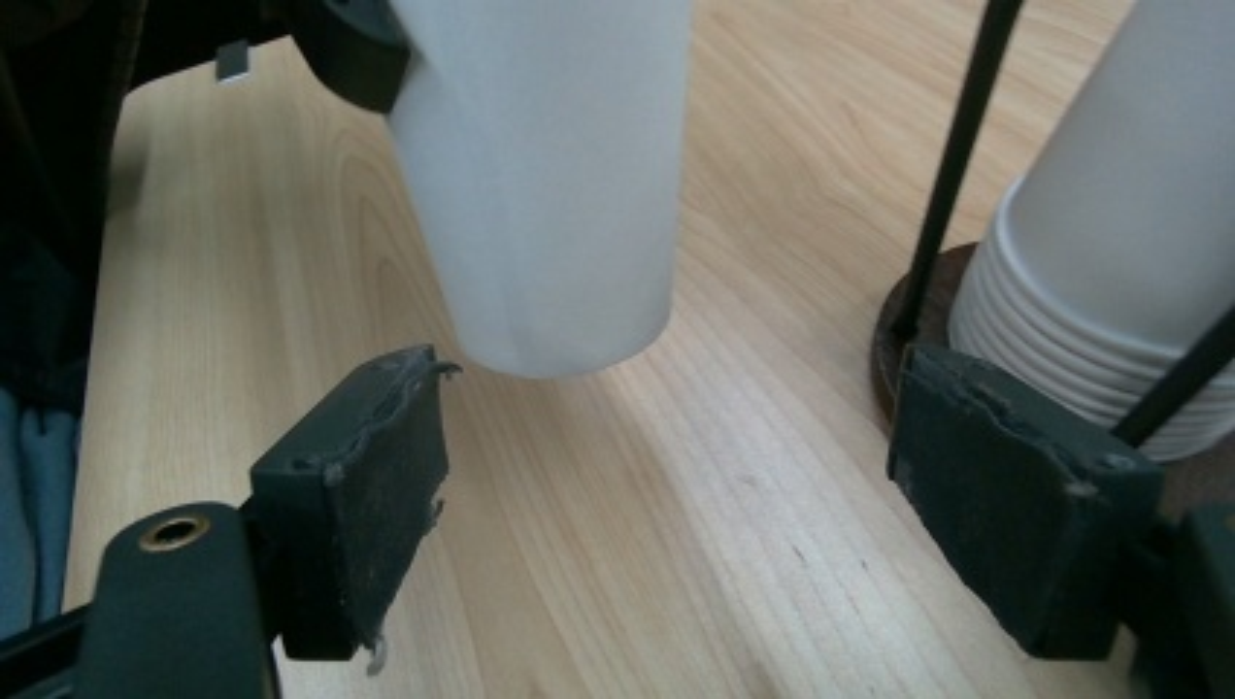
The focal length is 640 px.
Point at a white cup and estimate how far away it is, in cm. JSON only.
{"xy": [537, 112], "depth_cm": 10.5}
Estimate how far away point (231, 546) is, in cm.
6.0
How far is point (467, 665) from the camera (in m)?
0.17
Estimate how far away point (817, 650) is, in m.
0.16
